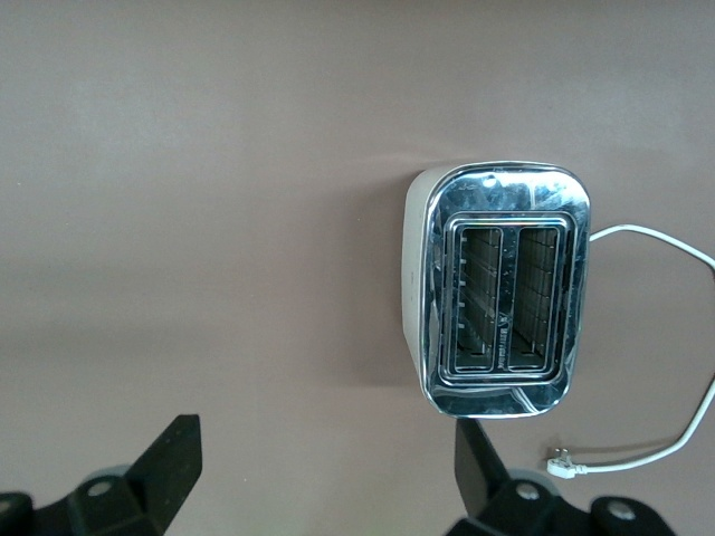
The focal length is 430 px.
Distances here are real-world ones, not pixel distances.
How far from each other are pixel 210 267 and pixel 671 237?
620mm

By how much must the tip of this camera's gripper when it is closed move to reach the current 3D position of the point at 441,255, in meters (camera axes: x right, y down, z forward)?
(0.085, -0.073, 0.229)

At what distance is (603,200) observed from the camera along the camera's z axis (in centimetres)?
56.5

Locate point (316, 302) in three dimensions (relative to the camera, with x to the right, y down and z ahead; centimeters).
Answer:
(-5.9, 4.4, 58.7)

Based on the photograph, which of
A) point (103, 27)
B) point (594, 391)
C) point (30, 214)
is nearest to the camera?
point (103, 27)

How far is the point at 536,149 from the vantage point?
549mm

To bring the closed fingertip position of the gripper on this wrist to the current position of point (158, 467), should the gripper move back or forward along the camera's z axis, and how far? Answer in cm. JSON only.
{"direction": "back", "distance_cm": 4.6}

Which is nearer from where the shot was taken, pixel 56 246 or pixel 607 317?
pixel 56 246

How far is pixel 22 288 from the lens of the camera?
1.883 feet

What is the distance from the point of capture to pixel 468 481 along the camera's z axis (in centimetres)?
13.4

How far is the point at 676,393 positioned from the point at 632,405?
0.065 metres

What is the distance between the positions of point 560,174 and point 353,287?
29.6cm

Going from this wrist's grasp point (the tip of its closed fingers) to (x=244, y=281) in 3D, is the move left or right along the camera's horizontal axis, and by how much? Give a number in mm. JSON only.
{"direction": "left", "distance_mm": 145}

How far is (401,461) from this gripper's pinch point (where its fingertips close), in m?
0.535

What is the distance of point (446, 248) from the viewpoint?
1.284 ft

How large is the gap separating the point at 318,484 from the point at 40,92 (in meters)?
0.645

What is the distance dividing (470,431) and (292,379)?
1.651 ft

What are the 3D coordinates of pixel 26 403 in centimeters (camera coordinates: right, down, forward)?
(-47.6, 19.1, 61.0)

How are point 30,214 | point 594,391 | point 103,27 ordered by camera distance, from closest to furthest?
1. point 103,27
2. point 30,214
3. point 594,391

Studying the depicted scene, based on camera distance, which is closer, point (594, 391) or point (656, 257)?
point (656, 257)

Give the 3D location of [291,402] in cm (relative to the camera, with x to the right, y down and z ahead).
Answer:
(-9.9, 19.0, 61.9)

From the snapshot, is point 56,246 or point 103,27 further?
point 56,246

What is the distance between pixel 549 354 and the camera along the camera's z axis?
16.53 inches

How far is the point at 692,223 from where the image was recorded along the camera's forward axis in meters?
0.574

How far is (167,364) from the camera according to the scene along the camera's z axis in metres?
0.602

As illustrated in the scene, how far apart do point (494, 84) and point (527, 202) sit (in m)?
0.228

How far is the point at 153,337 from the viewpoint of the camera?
1.946 ft
